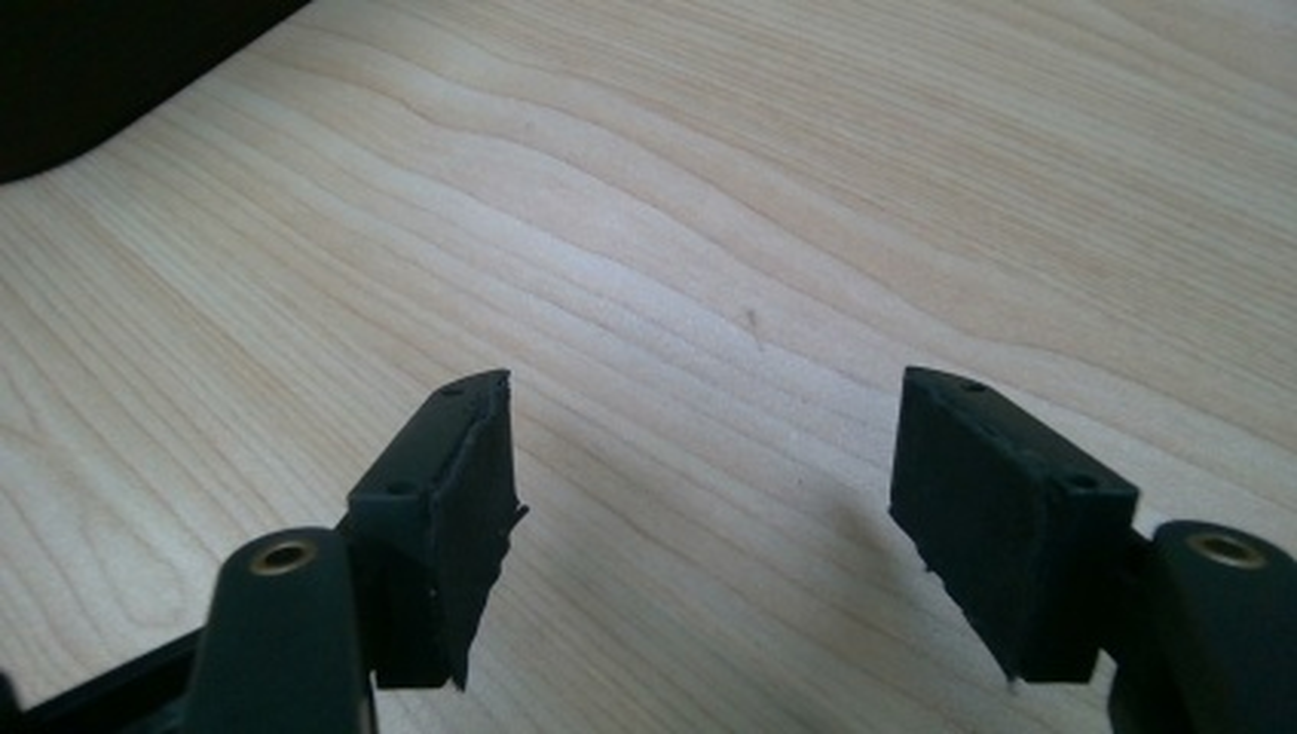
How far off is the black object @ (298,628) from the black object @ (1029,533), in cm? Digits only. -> 8.1
